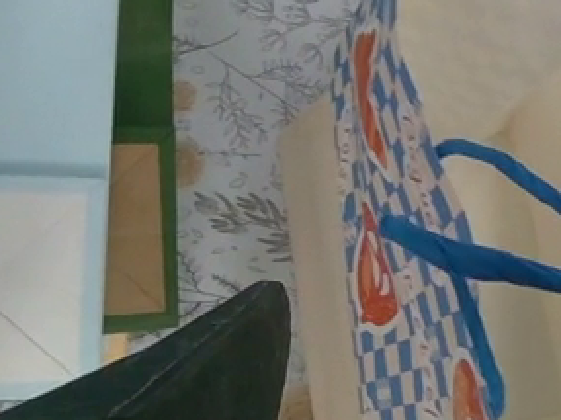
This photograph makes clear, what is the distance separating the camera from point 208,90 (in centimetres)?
51.0

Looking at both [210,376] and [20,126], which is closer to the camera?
[210,376]

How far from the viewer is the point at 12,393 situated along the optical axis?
454 mm

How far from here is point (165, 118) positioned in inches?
19.24

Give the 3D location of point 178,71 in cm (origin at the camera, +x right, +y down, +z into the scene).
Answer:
(-5.5, -8.0, 50.9)

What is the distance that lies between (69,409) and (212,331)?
27 millimetres

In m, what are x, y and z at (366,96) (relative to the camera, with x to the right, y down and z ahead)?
(0.030, -0.039, 0.291)

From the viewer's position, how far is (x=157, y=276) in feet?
1.539

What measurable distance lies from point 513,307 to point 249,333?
1.326 ft

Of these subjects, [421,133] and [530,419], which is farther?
[530,419]

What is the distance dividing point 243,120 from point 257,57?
41 millimetres

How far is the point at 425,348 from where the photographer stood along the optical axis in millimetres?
289

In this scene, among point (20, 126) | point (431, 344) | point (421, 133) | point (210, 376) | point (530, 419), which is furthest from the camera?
point (530, 419)

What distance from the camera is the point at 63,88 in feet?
1.504

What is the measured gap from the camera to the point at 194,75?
510 mm

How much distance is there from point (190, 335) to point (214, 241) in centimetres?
37.0

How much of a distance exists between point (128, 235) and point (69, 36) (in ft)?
0.343

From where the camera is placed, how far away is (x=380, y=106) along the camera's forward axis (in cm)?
27.7

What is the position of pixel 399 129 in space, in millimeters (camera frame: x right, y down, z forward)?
(37, -25, 258)

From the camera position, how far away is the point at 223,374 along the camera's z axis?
4.57 inches

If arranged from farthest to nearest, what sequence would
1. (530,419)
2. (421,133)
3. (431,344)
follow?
(530,419)
(431,344)
(421,133)

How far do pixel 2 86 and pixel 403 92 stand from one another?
268 mm

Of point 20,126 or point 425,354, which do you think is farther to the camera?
point 20,126
